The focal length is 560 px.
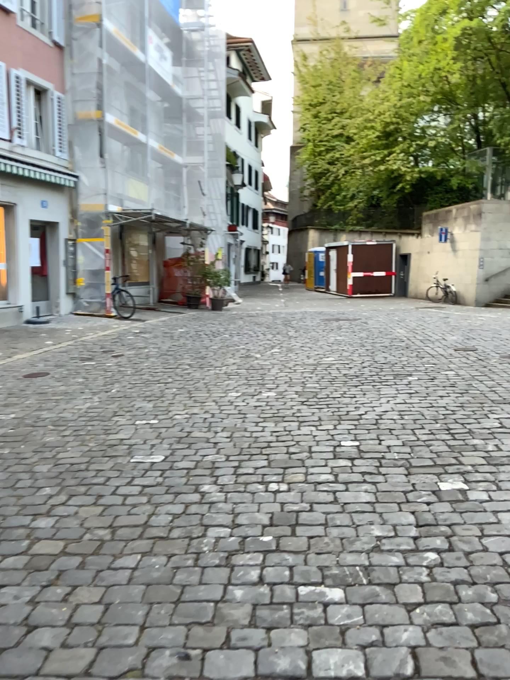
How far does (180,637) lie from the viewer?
2004 millimetres

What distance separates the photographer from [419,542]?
8.45ft

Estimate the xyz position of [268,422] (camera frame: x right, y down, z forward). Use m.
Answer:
(0.10, 0.69, 4.59)

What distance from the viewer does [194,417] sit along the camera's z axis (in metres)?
4.82

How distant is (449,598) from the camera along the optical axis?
2162 millimetres

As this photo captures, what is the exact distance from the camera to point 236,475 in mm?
3475

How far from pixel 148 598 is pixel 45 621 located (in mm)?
392

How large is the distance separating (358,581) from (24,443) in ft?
9.60

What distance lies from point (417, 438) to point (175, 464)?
1.70m

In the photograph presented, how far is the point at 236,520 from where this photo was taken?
9.41 feet

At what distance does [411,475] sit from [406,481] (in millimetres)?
87

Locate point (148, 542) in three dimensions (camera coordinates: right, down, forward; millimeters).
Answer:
(-515, 978, 2699)

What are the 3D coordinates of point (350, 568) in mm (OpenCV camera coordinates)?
(402, 979, 2389)

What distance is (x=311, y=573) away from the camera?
7.75 ft

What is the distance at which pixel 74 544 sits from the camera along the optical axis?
2.71 metres

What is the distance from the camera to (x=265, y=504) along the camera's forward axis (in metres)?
3.04

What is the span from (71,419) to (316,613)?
3.27 metres
